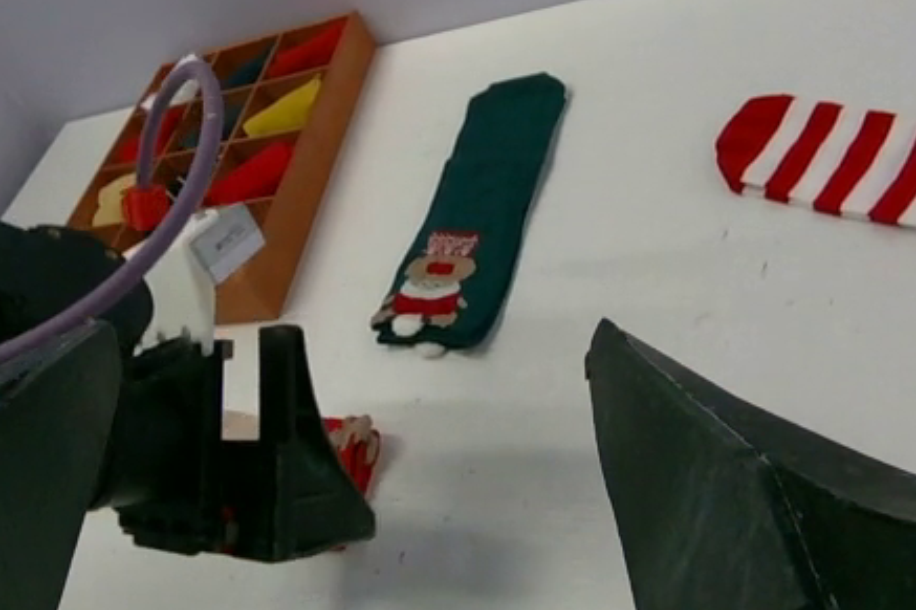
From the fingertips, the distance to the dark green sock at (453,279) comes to 430 mm.
